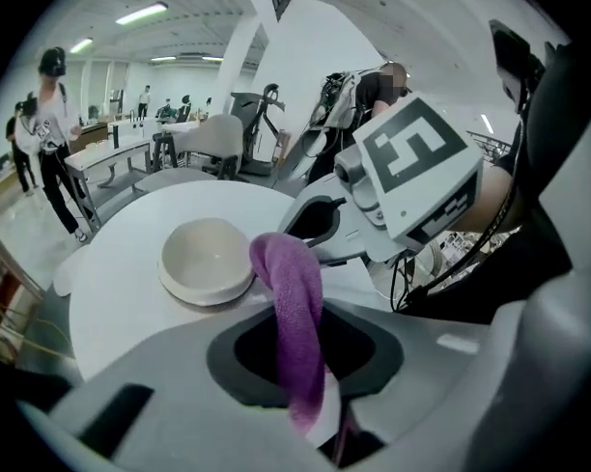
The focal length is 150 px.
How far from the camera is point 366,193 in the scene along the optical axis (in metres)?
0.10

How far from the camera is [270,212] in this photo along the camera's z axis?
1.089 ft

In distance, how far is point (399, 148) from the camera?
62mm

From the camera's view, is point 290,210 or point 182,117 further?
point 182,117

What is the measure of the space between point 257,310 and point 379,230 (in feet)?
0.32

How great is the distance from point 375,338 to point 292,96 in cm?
316.2

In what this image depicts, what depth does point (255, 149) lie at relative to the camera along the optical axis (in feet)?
5.34

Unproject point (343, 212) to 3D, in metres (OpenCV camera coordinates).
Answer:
(0.041, -0.020, 0.120)

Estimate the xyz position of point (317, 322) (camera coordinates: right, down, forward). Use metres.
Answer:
(0.014, 0.055, 0.085)

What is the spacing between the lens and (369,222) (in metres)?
0.10

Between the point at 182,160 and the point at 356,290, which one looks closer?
the point at 356,290

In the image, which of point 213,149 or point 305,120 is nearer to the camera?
point 213,149

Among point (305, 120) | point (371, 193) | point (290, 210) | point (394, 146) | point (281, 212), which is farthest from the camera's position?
point (305, 120)

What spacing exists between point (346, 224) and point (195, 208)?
0.28 meters

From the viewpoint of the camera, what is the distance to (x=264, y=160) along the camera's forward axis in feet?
6.08

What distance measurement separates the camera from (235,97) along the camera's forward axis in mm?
1246

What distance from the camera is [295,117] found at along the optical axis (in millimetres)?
2186

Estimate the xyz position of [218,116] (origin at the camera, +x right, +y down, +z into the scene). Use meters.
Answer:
(-0.473, -0.726, 0.666)

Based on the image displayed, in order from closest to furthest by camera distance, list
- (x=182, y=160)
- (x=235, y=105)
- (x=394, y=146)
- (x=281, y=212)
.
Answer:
(x=394, y=146), (x=281, y=212), (x=235, y=105), (x=182, y=160)

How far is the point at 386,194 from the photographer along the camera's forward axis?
0.226 ft

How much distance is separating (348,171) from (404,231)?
6.0 cm

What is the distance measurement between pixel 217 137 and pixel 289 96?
231.0 cm

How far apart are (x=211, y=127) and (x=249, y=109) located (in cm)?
101.7
